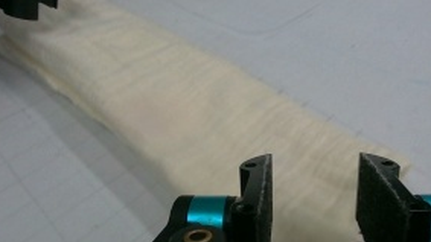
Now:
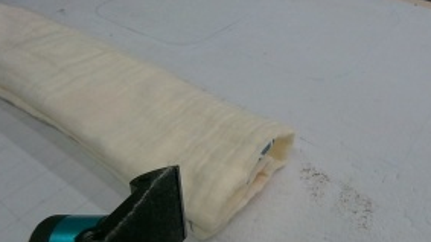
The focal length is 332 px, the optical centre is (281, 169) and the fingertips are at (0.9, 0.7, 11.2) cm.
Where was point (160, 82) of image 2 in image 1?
[234, 86]
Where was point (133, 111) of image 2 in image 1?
[203, 126]
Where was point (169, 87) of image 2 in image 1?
[245, 92]
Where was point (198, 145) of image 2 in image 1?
[285, 181]
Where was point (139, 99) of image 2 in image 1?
[210, 109]
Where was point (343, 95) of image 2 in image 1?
out of view
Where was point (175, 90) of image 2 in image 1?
[252, 97]
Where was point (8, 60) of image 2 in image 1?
[67, 49]
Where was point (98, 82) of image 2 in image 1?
[163, 84]
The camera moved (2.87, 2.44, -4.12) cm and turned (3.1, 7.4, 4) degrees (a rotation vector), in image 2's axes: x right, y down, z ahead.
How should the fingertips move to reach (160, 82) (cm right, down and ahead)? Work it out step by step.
Match in image 1: (234, 86)
Lens distortion: small
With the camera's turn undone = (234, 86) rotated by (-3.1, -7.4, -4) degrees = (185, 108)
Disparity in y = 108 − 82 = 26 px
Pixels from centre = 108 − 169 = -61 px
Depth = (focal length × move down − pixels from centre × move ahead) / disparity = (332 × 2.44 − (-61) × (-4.12)) / 26 = (810.08 − 251.32) / 26 = 558.76 / 26 = 21.5 cm
Right of the camera = (x − centre x) × depth / focal length = (160 − 281) × 21.5 / 332 = -7.8 cm
Down from the camera = (y − centre y) × depth / focal length = (82 − 169) × 21.5 / 332 = -5.6 cm
Offset = (right, down, depth) − fingertips = (-7.8, -5.6, 21.5) − (0.9, 0.7, 11.2) = (-8.7, -6.3, 10.3) cm
Between the fingers? no
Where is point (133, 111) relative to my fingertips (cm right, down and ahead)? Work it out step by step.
Match in image 1: (203, 126)
Lens distortion: small
With the camera's turn undone = (203, 126) rotated by (-3.1, -7.4, -4) degrees = (154, 150)
Disparity in y = 150 − 111 = 39 px
Pixels from centre = 150 − 169 = -19 px
Depth = (focal length × move down − pixels from centre × move ahead) / disparity = (332 × 2.44 − (-19) × (-4.12)) / 39 = (810.08 − 78.28) / 39 = 731.8 / 39 = 18.8 cm
Right of the camera = (x − centre x) × depth / focal length = (133 − 281) × 18.8 / 332 = -8.4 cm
Down from the camera = (y − centre y) × depth / focal length = (111 − 169) × 18.8 / 332 = -3.3 cm
Offset = (right, down, depth) − fingertips = (-8.4, -3.3, 18.8) − (0.9, 0.7, 11.2) = (-9.3, -4.0, 7.6) cm
Between the fingers? no
